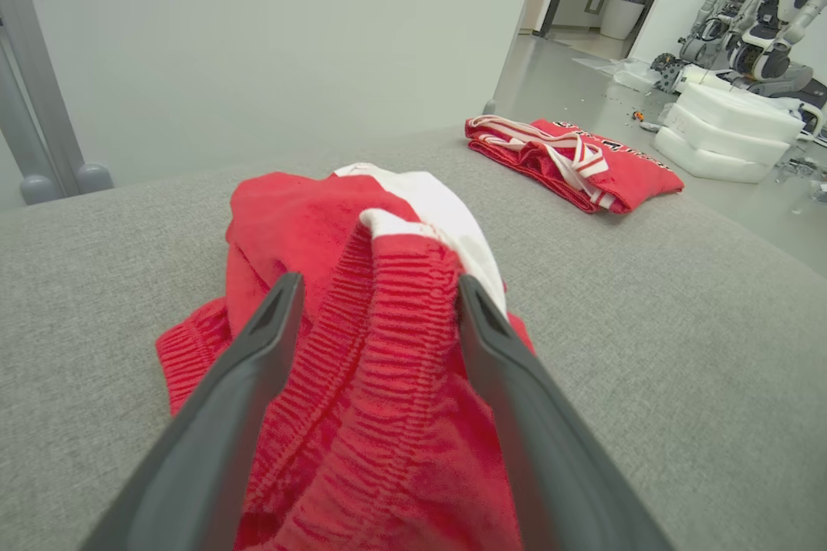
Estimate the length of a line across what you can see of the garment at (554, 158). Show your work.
Physical span ≈ 19.5 cm
Edge pixels: (465, 123), (651, 196)
Span in pixels = √((651 − 465)² + (196 − 123)²) = 200 px
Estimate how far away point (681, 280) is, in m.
0.281
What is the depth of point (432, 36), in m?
0.764
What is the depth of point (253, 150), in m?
0.666
